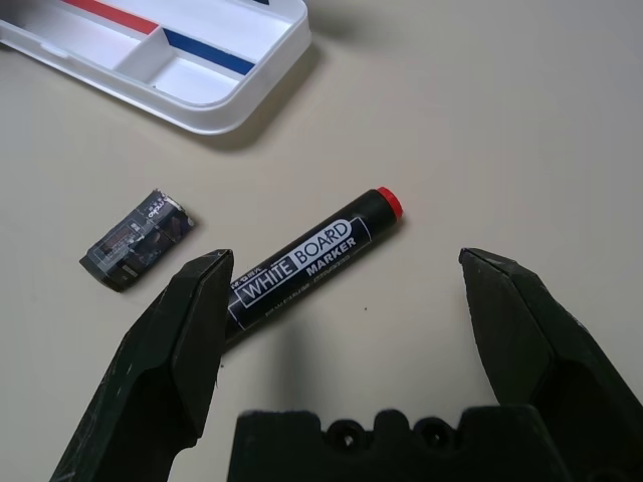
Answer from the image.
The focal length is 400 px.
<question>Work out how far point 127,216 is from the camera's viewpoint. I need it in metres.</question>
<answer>0.162</answer>
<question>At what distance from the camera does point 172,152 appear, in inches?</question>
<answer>7.4</answer>
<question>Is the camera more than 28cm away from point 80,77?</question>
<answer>no</answer>
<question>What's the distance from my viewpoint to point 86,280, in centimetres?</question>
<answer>16.6</answer>
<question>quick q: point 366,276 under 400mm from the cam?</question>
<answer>yes</answer>
